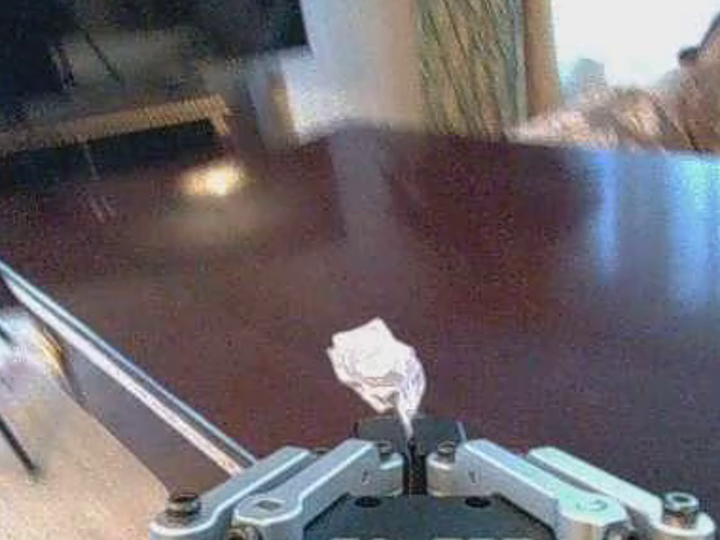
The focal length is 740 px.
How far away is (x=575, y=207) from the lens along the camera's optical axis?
56.0 centimetres

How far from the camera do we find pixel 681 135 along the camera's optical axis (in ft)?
5.083

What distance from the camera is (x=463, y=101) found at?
226.0 centimetres

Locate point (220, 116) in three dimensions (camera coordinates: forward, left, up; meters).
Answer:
(2.398, 0.449, 0.498)

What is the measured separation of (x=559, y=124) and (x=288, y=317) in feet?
3.856

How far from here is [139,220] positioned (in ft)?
2.299

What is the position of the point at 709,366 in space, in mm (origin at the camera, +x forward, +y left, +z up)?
(354, -169, -47)

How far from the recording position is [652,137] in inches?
59.81

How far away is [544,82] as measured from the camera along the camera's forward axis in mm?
2774

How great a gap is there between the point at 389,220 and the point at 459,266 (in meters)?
0.110

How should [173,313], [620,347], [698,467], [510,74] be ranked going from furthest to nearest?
[510,74] → [173,313] → [620,347] → [698,467]

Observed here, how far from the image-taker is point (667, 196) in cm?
54.4

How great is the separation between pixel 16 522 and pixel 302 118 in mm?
1692

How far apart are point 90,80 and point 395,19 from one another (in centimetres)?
121.7

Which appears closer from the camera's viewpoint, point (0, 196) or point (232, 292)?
point (232, 292)

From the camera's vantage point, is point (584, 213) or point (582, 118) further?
point (582, 118)

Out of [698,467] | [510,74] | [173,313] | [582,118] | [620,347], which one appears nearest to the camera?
[698,467]

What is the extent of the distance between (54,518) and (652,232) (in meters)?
1.524

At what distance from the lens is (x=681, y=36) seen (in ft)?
7.818

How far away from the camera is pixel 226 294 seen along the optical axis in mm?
526

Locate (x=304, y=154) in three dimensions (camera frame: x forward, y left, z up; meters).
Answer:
(0.804, 0.060, 0.126)

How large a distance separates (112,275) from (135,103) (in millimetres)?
2046

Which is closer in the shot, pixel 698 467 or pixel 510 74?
pixel 698 467
